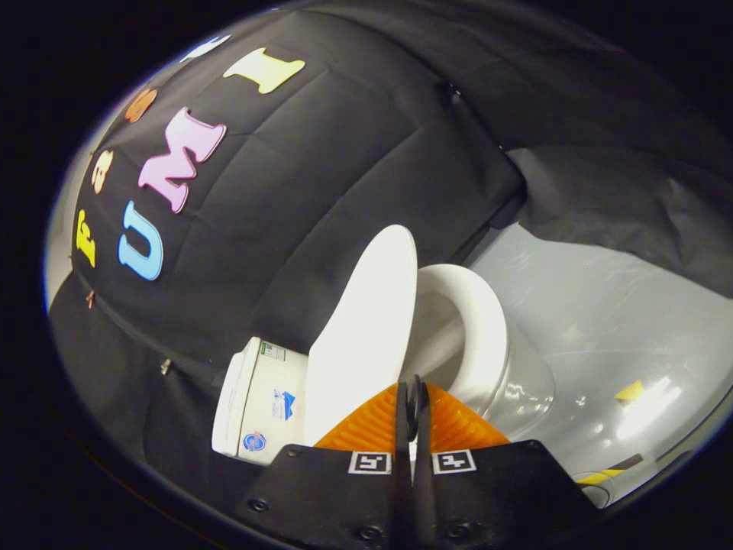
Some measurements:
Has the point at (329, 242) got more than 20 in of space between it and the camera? yep
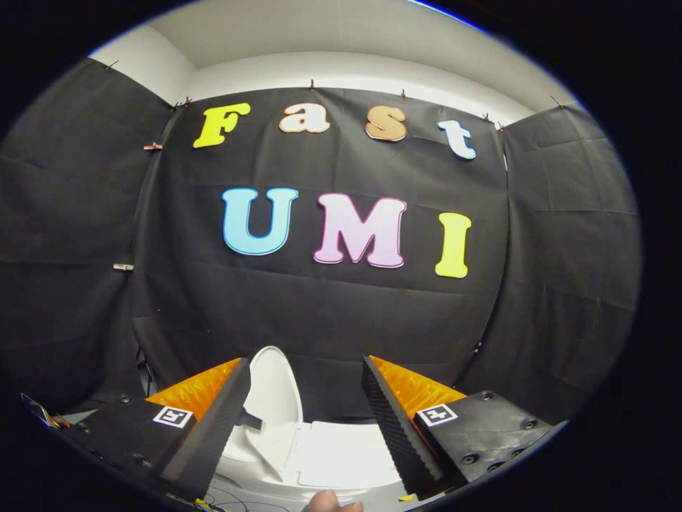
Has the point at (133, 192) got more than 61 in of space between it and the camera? nope
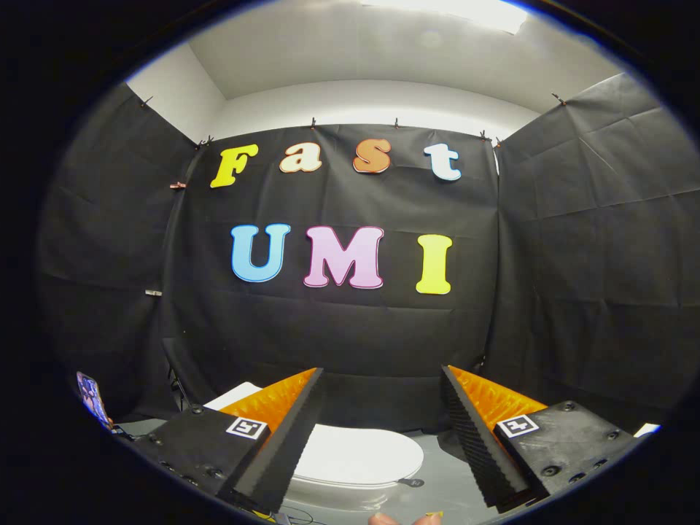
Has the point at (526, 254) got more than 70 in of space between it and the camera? nope
